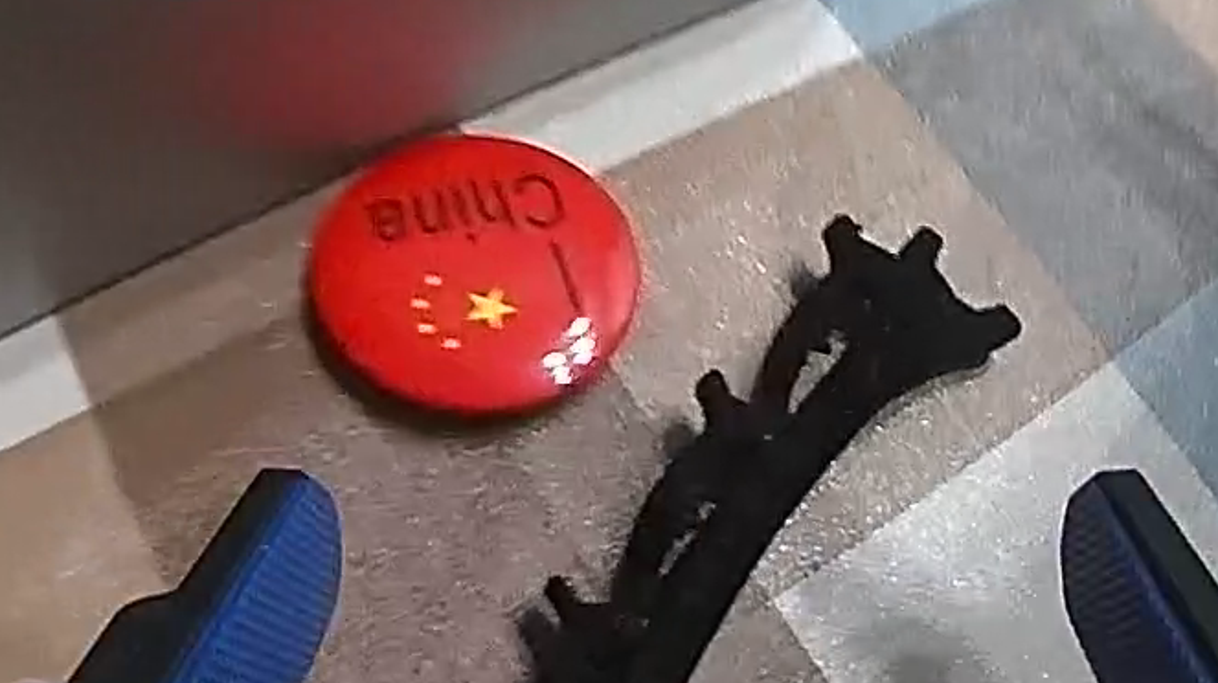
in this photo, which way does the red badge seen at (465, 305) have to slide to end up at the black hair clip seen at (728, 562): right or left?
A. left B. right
B.
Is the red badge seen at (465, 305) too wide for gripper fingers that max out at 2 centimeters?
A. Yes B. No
A.
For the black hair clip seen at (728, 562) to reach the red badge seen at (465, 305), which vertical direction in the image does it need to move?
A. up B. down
A.
